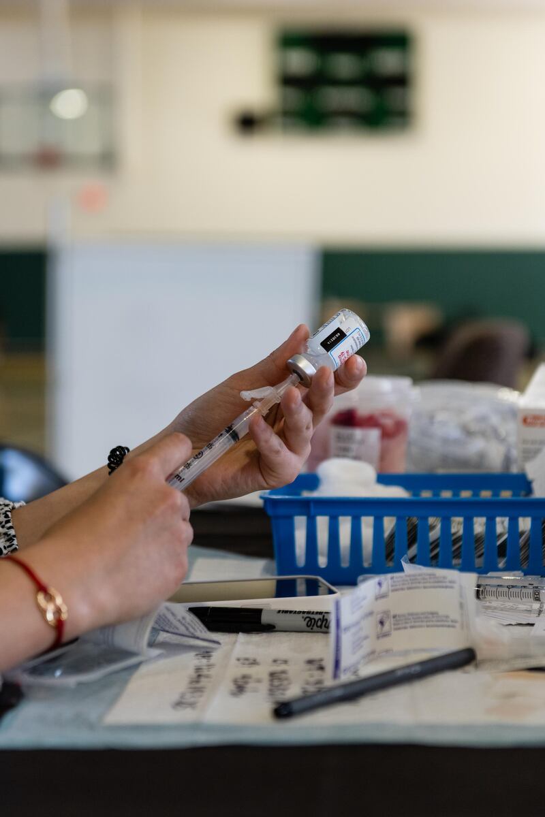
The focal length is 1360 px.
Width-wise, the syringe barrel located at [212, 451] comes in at 1.1 cm.
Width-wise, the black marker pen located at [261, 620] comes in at 1.4 cm.
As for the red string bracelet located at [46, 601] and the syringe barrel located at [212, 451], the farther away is the syringe barrel.
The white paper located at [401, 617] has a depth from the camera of 78.0 cm.
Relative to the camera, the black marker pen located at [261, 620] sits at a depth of 82.7 cm.
